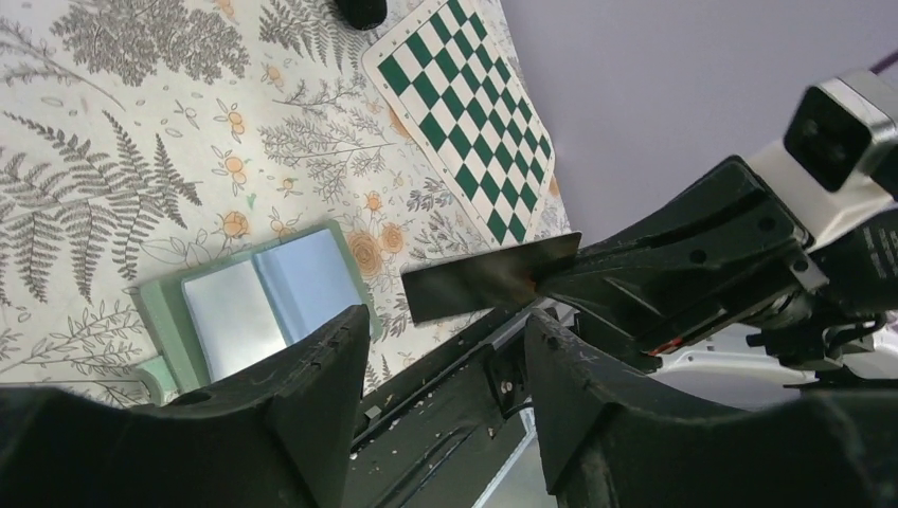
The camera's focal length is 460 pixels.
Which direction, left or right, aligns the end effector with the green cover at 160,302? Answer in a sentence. That's left.
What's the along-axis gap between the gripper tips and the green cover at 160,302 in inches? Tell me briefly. 2.6 inches ahead.
